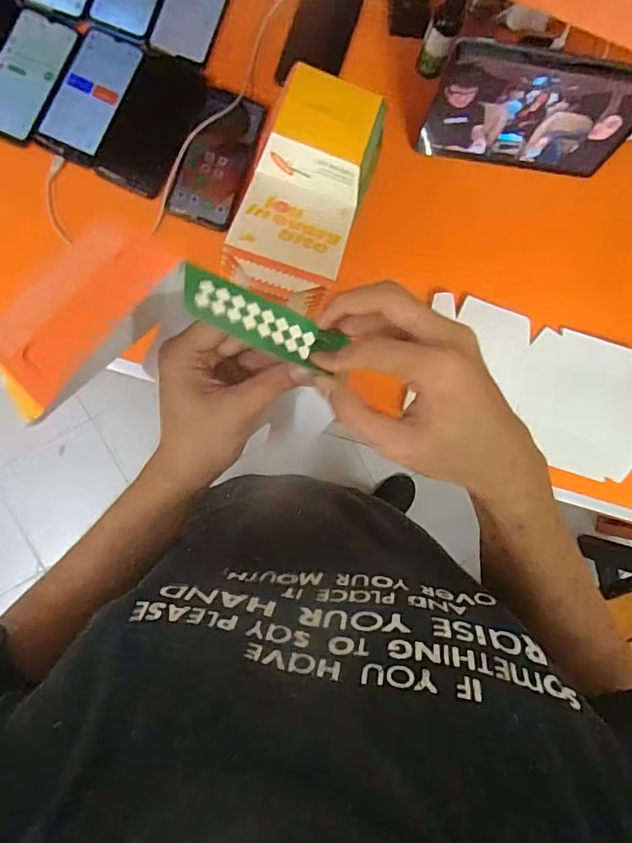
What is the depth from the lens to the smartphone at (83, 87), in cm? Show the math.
Opposite edges: (118, 37), (60, 154)
Real size parallel to the image plane ~ 15.7 cm
Size in the image = sqrt((118 - 60)**2 + (154 - 37)**2) = 131 px
Focal length ~ 520 px
Distance = focal length * real size / size in the image = 520 * 15.7 / 131 = 62.3 cm
